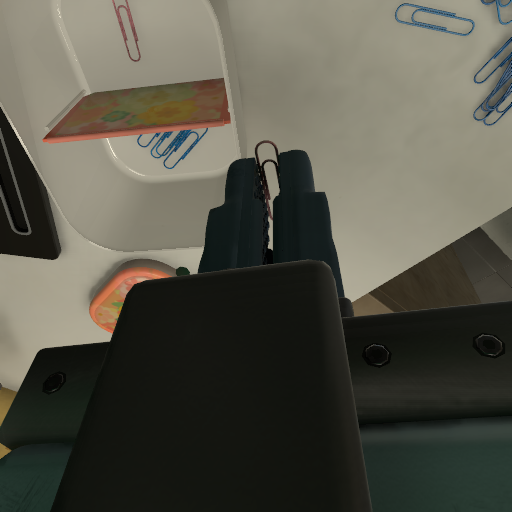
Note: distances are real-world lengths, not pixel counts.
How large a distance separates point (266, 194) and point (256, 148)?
21 mm

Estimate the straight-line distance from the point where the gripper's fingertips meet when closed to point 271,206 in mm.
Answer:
164

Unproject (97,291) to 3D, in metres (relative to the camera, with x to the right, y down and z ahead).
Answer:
(-0.155, 0.035, 0.388)

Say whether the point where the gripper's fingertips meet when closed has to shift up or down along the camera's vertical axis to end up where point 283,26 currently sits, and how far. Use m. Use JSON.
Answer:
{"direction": "up", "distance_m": 0.106}

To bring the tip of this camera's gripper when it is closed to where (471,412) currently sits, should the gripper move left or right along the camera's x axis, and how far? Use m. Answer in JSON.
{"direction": "right", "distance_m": 0.025}

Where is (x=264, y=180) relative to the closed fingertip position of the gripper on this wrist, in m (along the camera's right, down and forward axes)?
(-0.004, -0.001, -0.002)

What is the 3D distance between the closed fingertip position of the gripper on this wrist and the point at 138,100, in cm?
13.1

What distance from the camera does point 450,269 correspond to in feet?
2.557

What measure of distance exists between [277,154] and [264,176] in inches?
0.41

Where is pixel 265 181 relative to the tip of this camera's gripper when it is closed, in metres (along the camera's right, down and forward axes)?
(-0.003, -0.001, -0.002)

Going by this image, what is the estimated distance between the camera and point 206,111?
214mm

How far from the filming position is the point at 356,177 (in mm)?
299

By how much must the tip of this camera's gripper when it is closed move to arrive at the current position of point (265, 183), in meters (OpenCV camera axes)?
(-0.003, 0.000, -0.002)

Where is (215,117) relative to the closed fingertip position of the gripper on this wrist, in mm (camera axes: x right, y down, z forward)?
(-28, -45, 51)

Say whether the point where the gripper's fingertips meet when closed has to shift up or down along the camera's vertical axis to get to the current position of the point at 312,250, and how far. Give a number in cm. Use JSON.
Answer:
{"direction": "down", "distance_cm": 2.6}

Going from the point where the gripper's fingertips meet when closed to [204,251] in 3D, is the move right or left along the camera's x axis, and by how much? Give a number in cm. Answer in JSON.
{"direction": "left", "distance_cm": 2.1}

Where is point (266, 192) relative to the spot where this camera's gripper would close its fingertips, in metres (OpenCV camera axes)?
(-0.003, 0.003, 0.002)

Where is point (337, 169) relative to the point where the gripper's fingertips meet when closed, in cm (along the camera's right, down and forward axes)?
(5.4, -3.7, 13.9)

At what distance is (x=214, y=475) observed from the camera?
0.038 meters
